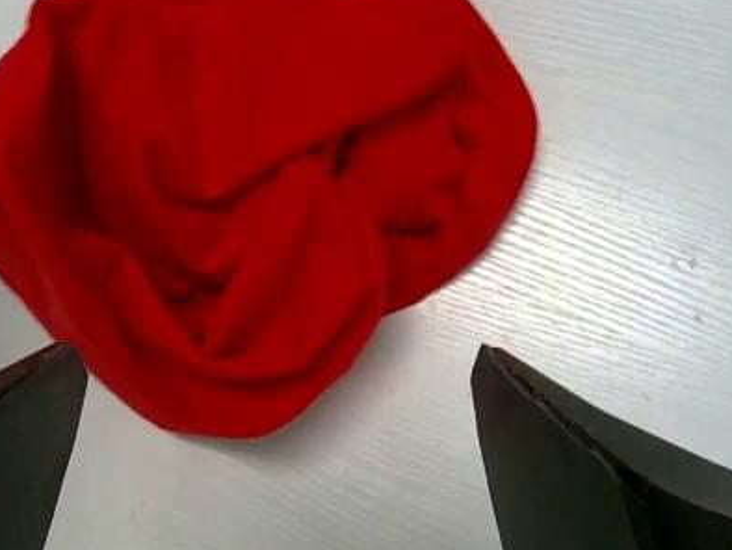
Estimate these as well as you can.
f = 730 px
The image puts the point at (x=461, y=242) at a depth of 315 mm.
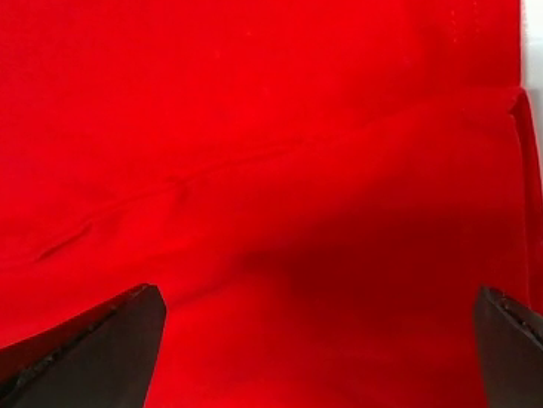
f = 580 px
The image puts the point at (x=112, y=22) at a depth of 193 mm.
